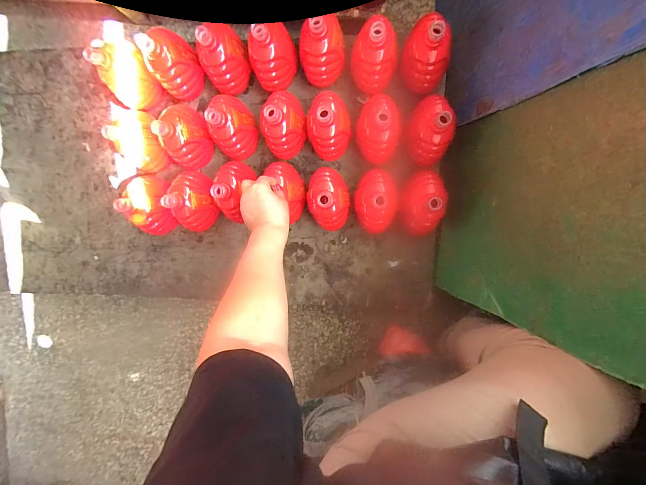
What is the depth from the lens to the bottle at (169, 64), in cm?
63.1
